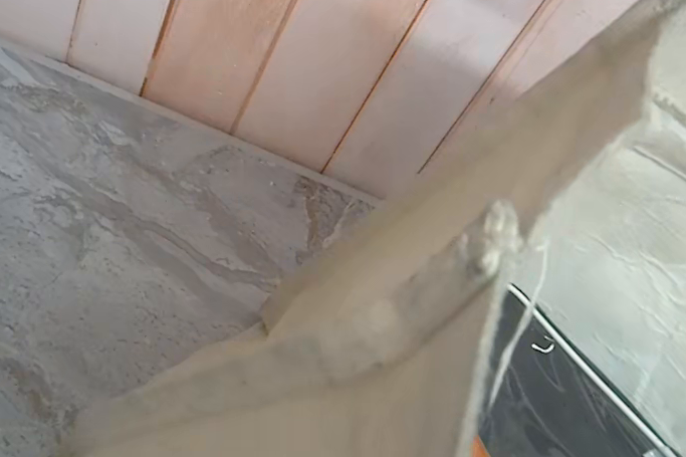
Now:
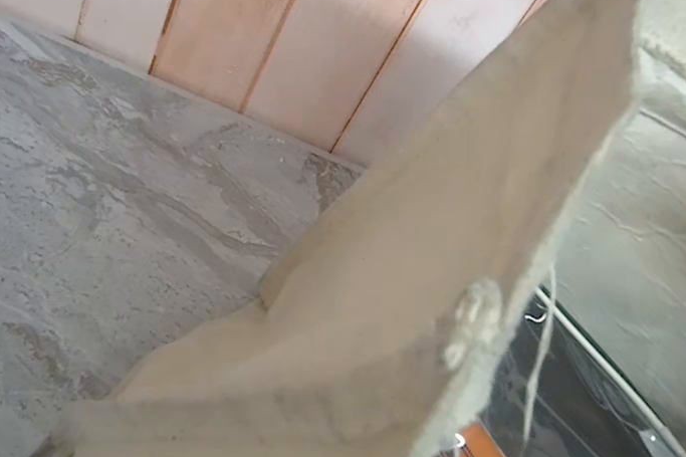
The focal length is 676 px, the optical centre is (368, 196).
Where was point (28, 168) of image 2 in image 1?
[16, 197]
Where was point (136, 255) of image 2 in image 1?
[123, 285]
